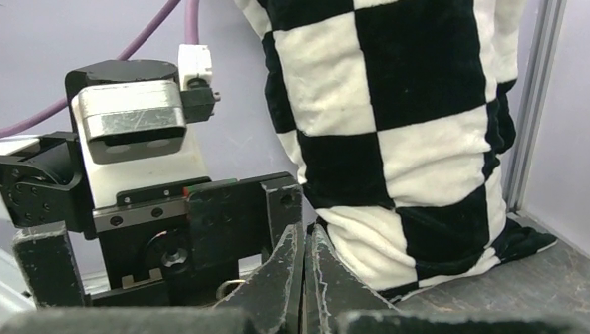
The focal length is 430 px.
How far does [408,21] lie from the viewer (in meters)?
0.484

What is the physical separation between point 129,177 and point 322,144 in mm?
390

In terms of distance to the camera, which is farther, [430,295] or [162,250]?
[430,295]

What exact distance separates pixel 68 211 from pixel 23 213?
4.6 cm

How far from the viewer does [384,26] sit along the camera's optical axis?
1.585ft

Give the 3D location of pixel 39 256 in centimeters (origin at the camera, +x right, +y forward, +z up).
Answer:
(-10.9, 18.5, -3.8)

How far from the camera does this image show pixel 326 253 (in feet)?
0.363

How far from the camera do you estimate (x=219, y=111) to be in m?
0.692

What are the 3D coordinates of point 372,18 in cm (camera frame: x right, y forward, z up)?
(8.6, 48.0, 16.4)

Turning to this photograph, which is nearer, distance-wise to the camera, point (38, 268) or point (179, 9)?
point (38, 268)

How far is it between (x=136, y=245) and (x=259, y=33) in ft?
1.426

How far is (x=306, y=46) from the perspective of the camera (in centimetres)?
51.7

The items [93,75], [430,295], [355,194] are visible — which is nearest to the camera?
[93,75]

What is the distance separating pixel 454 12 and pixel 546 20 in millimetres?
371

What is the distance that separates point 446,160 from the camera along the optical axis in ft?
1.860

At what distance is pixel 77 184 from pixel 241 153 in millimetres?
446

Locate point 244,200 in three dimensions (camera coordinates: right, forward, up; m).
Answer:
(-0.027, 0.231, -0.018)

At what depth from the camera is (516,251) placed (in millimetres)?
715

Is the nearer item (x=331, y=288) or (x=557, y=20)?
(x=331, y=288)

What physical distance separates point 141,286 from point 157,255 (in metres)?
0.019

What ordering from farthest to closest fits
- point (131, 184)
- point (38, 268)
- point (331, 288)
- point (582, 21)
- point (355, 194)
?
point (582, 21), point (355, 194), point (131, 184), point (38, 268), point (331, 288)

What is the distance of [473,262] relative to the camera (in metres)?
0.648

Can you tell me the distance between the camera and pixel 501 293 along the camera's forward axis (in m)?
0.645
